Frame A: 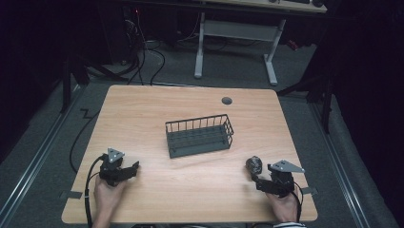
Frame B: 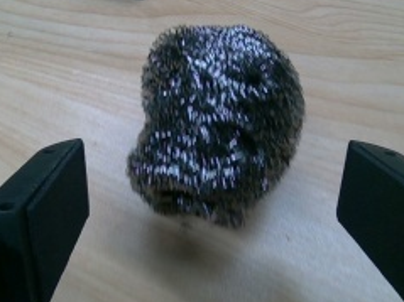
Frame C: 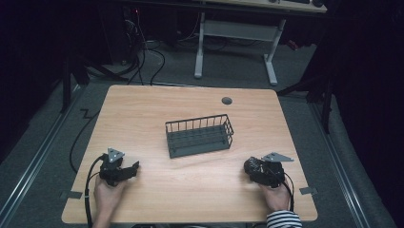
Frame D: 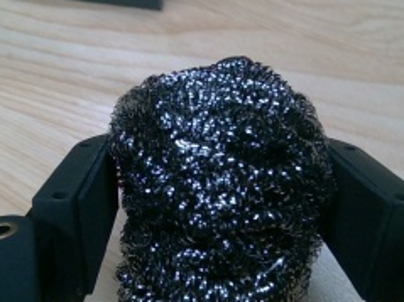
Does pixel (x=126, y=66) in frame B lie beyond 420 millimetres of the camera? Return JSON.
{"value": false}
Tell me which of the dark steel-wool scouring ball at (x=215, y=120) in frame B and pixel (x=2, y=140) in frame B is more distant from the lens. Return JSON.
{"value": "pixel (x=2, y=140) in frame B"}
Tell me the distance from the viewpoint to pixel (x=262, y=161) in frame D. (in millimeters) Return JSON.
{"value_mm": 68}
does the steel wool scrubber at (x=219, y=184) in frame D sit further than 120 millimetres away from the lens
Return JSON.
{"value": false}
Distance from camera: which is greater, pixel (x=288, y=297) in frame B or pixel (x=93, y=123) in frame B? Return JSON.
{"value": "pixel (x=93, y=123) in frame B"}
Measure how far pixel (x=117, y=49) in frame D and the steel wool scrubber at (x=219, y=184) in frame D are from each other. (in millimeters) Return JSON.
{"value_mm": 120}
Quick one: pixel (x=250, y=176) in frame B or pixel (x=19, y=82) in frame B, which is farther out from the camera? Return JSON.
{"value": "pixel (x=19, y=82) in frame B"}
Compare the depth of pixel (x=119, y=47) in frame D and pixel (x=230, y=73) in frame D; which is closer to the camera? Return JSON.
{"value": "pixel (x=230, y=73) in frame D"}
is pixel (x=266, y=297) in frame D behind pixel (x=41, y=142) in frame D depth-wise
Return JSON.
{"value": false}
